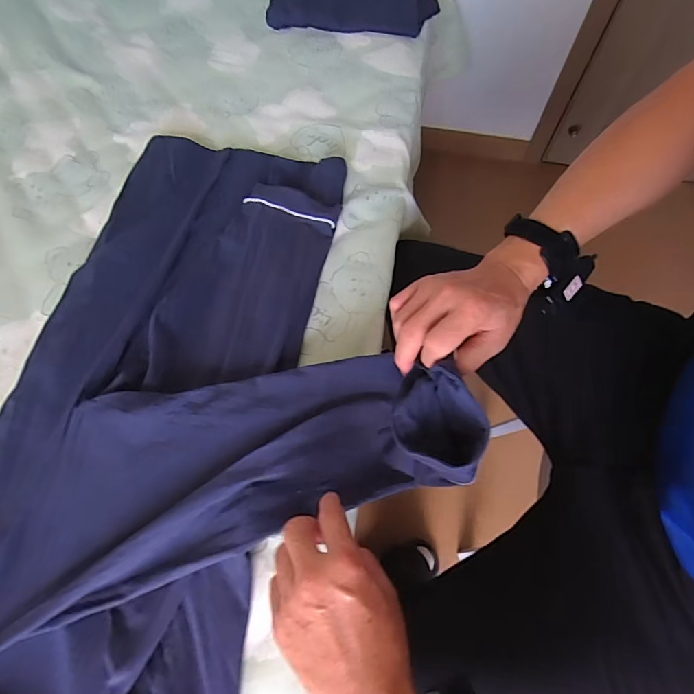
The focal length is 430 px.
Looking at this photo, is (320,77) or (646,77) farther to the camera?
(646,77)

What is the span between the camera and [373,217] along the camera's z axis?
23.58 inches

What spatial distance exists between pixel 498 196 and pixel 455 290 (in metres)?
1.361

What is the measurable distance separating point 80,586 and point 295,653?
199 millimetres

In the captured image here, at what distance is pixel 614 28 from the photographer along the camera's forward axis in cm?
106.6

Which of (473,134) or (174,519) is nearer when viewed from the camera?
(174,519)

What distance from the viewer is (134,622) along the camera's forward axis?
0.408 m

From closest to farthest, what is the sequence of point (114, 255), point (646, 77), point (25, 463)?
point (25, 463) < point (114, 255) < point (646, 77)

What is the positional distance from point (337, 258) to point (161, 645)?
432 millimetres

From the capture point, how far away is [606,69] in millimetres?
1188

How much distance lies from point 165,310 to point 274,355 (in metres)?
0.142

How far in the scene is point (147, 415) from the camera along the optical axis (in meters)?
0.445

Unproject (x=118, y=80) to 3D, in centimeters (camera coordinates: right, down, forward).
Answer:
(-39.2, -46.4, 72.7)

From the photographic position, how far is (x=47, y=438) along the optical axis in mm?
473

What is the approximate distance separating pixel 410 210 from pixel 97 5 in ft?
2.430

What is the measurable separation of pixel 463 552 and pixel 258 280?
0.726 meters

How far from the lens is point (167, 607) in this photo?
0.416 meters

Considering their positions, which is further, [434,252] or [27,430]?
[434,252]

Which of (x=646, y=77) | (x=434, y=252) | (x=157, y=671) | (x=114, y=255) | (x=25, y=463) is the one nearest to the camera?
(x=157, y=671)

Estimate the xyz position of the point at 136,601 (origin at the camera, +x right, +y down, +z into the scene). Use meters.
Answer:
(-0.185, 0.223, 0.415)

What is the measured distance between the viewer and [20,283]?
57.0 centimetres

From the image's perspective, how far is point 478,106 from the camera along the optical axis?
1.253 m

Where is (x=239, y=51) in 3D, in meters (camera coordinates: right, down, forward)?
(-0.193, -0.543, 0.751)
